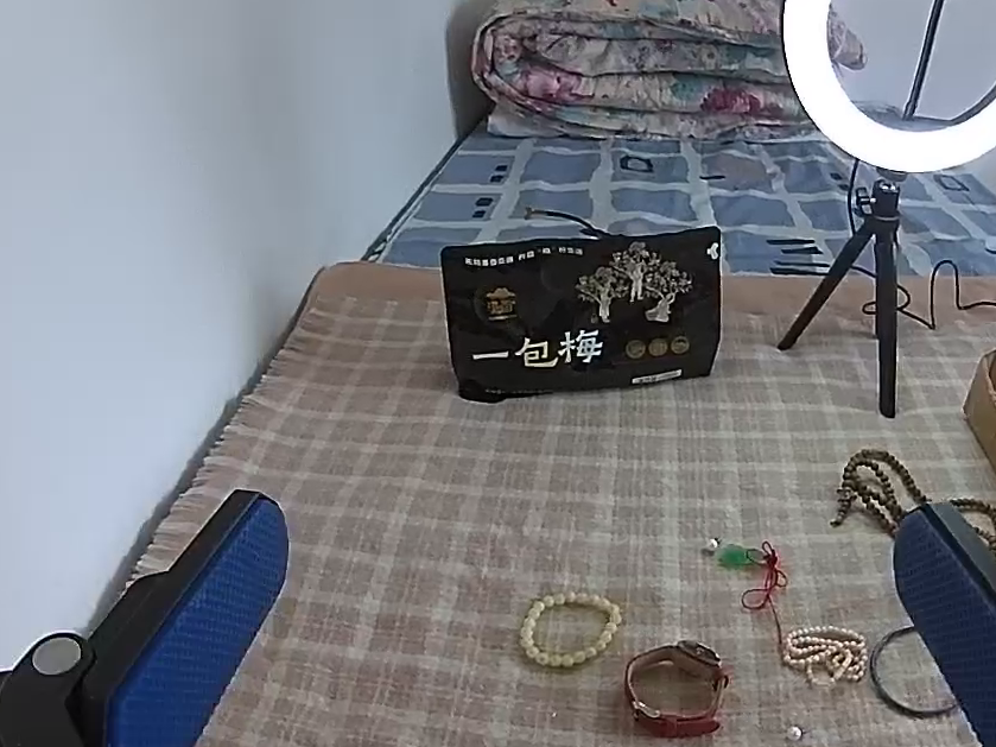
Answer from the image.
the black snack bag at column 591, row 312 major axis length (cm): 23.5
camera depth of the wristwatch at column 684, row 656 (cm): 39.0
lens-to-black snack bag at column 591, row 312 distance (cm): 62.3
